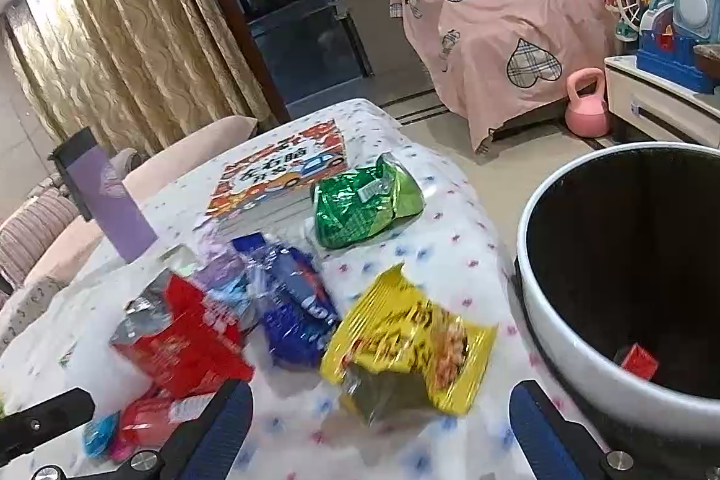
To fit around the green wrapper, the fingers should spread 7.7cm.
The green wrapper lies at roughly 27.9cm from the camera.
In the comparison between the round bin and the yellow snack packet at (399, 350), the closer to the camera is the yellow snack packet.
